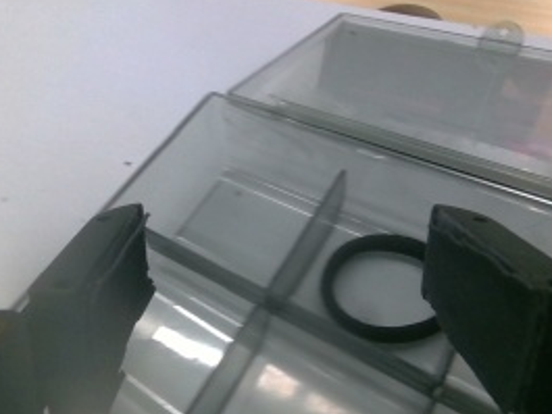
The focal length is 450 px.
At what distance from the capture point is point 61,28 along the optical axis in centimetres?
32.2

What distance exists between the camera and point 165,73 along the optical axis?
27.3cm

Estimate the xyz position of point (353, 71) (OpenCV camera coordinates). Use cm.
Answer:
(4.2, -7.4, 25.1)

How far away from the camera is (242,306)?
175 mm

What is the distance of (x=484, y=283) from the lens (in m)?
0.079

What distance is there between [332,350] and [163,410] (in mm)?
63

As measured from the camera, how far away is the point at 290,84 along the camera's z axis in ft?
0.825

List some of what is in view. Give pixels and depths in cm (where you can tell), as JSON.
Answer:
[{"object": "black ring", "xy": [330, 298]}, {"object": "box", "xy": [221, 152], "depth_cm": 21.5}]

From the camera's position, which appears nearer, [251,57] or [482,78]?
[482,78]

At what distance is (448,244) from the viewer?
89 mm

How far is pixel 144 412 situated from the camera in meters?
0.157

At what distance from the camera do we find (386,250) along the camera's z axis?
18.3cm

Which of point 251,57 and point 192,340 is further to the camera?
point 251,57

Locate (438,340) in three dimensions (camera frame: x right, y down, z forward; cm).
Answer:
(5.6, 4.6, 16.0)

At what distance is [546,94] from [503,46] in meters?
0.039

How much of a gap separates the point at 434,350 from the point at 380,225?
5.3 centimetres

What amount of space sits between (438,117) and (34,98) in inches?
9.36

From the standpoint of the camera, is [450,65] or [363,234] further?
[450,65]
